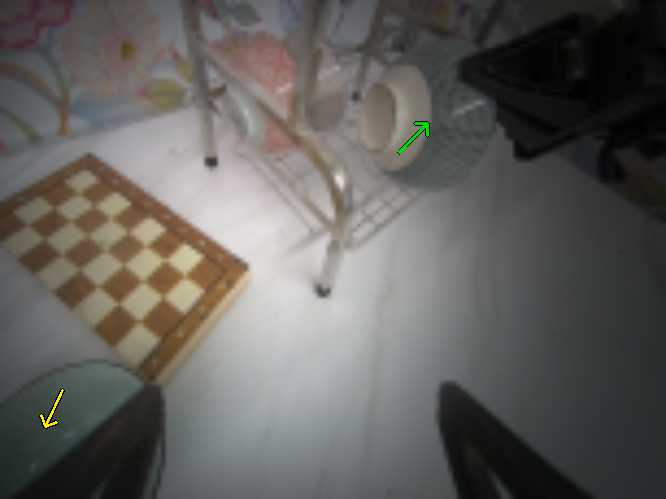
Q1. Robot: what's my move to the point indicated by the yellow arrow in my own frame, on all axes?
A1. Left 17.3cm / down 10.6cm / forward 6.0cm.

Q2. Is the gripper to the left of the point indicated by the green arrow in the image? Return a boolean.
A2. True

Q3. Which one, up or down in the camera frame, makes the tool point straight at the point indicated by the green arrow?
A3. Up.

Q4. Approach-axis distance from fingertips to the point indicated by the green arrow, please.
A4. About 15.5cm.

